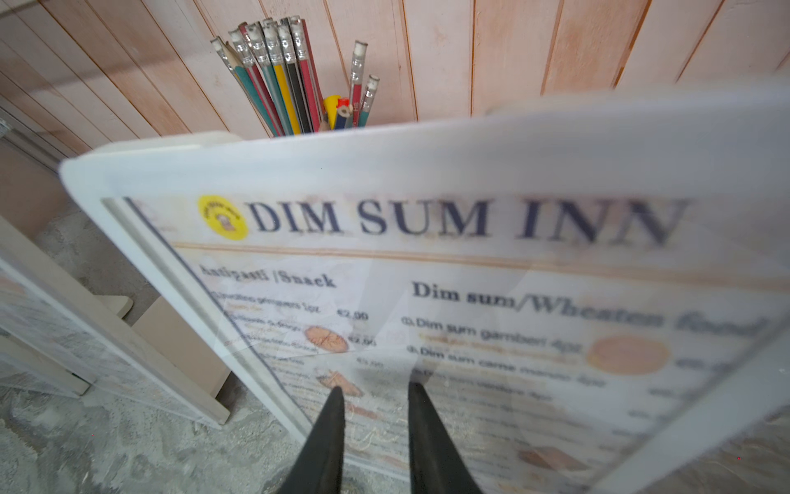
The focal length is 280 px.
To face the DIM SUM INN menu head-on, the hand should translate 4.2 cm right and 4.7 cm up.
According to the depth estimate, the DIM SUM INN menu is 6.2 cm from the camera.
